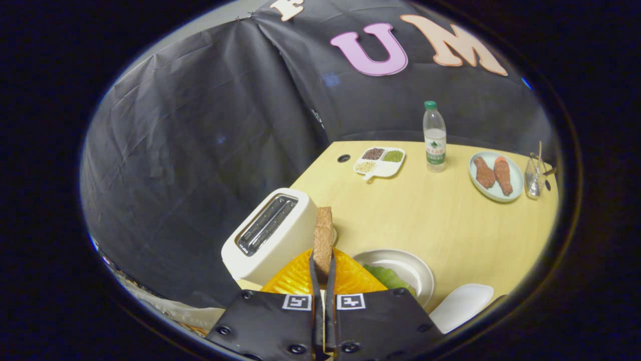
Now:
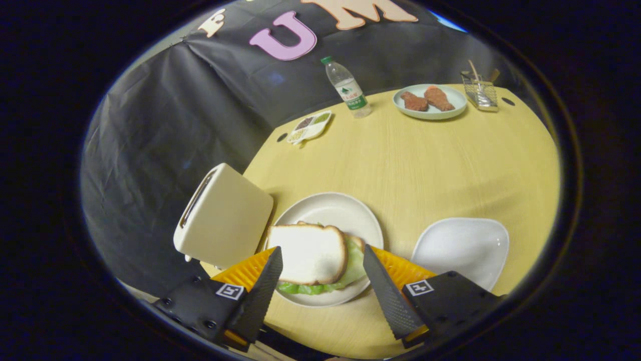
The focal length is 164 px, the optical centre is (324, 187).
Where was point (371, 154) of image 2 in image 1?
[439, 219]
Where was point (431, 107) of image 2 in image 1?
[496, 184]
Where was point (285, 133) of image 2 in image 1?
[348, 155]
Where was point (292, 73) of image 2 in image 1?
[370, 90]
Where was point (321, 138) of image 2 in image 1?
[392, 181]
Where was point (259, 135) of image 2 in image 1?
[313, 142]
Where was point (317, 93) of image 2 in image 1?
[390, 119]
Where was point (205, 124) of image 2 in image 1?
[261, 117]
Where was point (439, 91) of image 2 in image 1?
[506, 166]
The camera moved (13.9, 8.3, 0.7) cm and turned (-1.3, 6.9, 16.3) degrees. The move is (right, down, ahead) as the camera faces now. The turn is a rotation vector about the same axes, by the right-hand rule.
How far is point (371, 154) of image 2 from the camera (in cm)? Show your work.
In image 1: (439, 219)
Lens distortion: too large to triangulate
Estimated depth ≈ 32.7 cm
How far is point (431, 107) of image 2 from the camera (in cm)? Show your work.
In image 1: (496, 184)
Lens distortion: too large to triangulate
Estimated depth ≈ 30.0 cm
